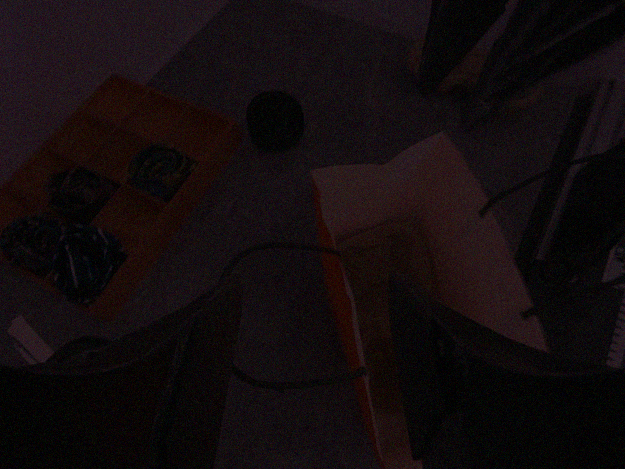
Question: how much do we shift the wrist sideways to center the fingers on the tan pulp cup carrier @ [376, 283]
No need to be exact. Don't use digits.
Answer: right seven centimetres

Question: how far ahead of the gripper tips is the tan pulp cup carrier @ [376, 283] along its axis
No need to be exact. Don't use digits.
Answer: sixteen centimetres

